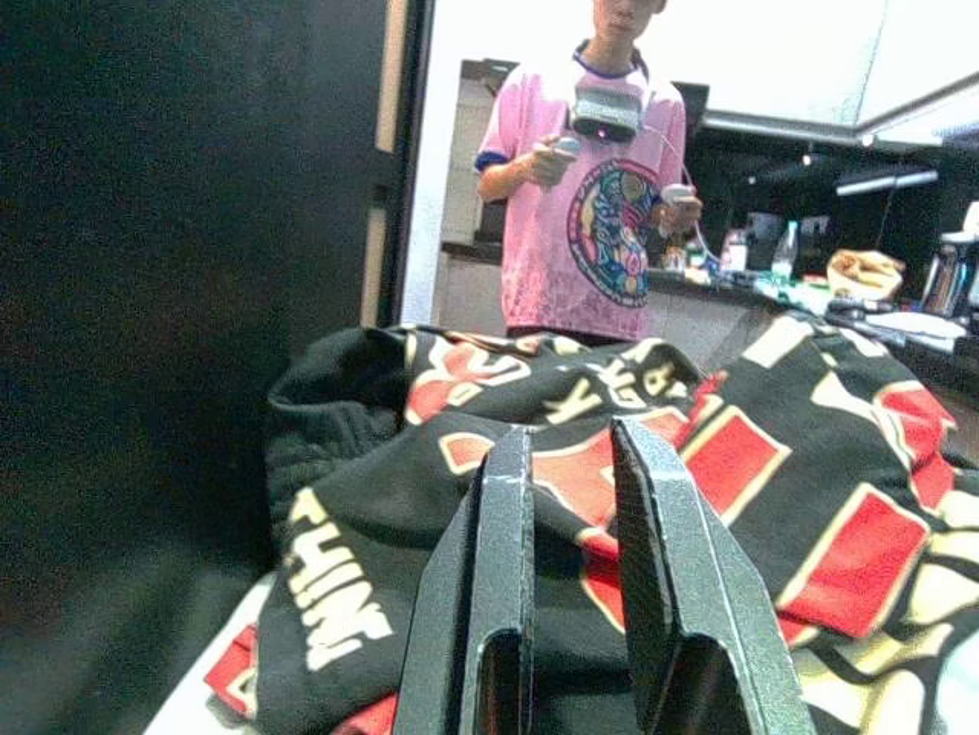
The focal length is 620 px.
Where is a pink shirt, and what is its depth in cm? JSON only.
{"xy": [575, 236], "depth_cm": 127.7}
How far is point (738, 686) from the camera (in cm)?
6.0
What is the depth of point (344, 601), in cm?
17.2
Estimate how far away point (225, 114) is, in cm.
19.4
